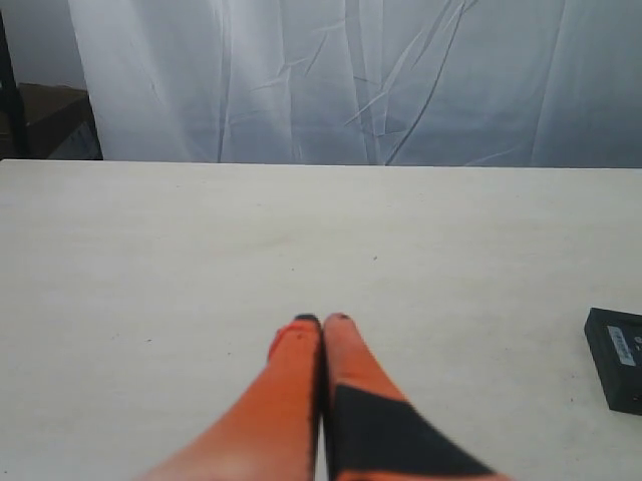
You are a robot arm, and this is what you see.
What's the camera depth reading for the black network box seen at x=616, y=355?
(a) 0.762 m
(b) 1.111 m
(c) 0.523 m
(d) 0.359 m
(d) 0.359 m
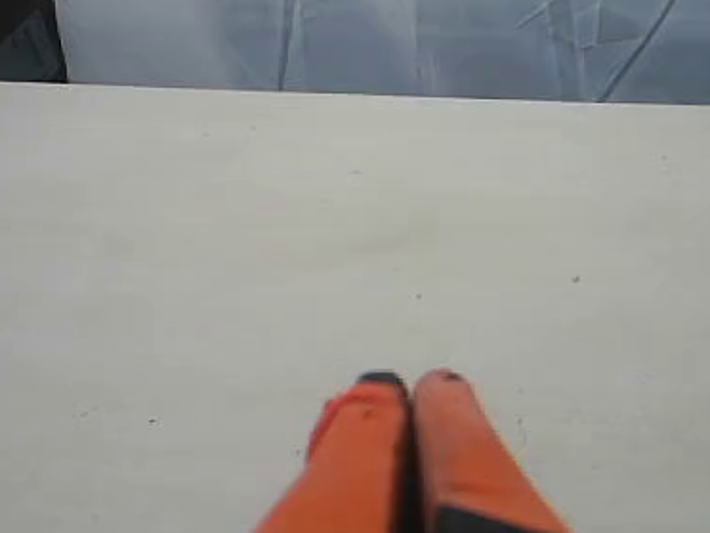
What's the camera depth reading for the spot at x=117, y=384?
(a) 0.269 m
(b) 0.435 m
(b) 0.435 m
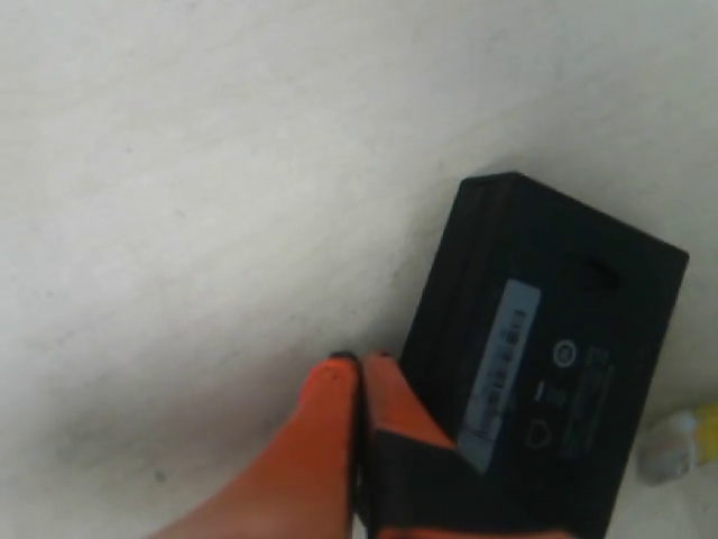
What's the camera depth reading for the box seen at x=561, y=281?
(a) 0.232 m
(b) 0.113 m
(b) 0.113 m
